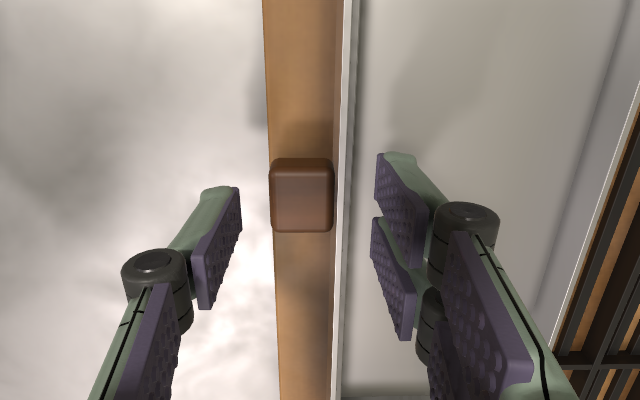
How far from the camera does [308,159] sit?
158mm

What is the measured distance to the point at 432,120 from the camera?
16.0 cm

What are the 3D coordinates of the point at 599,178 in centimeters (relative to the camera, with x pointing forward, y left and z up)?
(15.8, -11.7, 0.9)

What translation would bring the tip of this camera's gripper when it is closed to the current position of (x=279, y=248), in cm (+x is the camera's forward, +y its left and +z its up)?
(5.8, 1.6, -1.4)

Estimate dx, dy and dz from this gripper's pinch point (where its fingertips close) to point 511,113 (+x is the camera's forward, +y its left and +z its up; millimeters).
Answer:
(30, -85, 47)

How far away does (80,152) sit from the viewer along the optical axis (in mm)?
175

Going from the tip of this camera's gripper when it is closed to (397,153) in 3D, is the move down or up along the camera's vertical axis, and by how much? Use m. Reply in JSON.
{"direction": "up", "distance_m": 0.026}

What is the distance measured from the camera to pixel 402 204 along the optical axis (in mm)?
105

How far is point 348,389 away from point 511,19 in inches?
8.16

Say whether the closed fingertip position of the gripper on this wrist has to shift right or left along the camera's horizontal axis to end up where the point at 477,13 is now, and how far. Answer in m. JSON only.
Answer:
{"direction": "right", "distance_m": 0.064}

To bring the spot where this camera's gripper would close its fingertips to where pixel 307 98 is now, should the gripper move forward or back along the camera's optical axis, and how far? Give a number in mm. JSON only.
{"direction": "forward", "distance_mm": 28}

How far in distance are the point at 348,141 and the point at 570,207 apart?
0.369 ft

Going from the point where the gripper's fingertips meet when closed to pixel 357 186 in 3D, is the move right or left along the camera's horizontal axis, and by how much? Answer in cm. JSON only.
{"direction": "right", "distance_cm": 2.1}

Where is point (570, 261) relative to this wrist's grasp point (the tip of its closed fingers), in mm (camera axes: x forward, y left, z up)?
(45, -120, -18)

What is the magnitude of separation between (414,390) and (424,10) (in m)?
0.205

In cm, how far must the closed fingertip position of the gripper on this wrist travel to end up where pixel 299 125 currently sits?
5.3

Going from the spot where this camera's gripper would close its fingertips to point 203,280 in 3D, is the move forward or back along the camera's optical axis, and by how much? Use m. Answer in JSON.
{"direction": "back", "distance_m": 0.029}

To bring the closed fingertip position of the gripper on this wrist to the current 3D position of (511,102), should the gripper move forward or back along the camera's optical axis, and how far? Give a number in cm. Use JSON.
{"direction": "forward", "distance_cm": 2.8}

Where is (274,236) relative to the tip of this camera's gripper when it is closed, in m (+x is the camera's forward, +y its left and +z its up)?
(0.055, 0.018, -0.008)

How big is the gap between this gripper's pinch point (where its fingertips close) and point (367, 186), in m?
0.052
